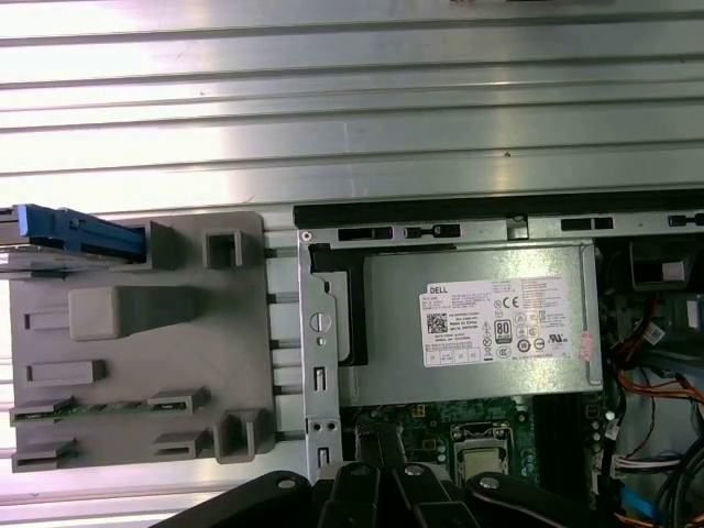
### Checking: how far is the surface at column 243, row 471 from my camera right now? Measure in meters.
0.372m.

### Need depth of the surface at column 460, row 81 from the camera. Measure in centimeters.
39.0cm.

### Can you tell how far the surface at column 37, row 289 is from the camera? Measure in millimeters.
367mm.

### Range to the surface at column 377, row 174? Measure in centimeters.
38.5cm.

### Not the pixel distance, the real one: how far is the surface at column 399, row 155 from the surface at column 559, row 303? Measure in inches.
8.3in.

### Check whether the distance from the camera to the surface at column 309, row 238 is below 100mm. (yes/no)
No.

